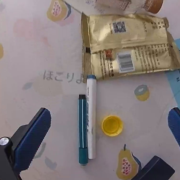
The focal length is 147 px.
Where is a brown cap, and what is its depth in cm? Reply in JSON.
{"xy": [154, 2], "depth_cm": 21.7}
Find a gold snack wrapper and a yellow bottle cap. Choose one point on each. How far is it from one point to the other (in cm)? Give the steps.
Gold snack wrapper: at (128, 46), depth ~ 21.8 cm
Yellow bottle cap: at (112, 125), depth ~ 20.3 cm
Difference in the image plane ~ 11.8 cm
Depth difference = 21.8 - 20.3 = 1.5 cm
Distance = sqrt(difference in the image plane**2 + depth difference**2) = sqrt(11.8**2 + 1.5**2) = 11.9 cm
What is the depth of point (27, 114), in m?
0.18
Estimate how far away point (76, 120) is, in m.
0.20
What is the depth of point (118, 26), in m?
0.22
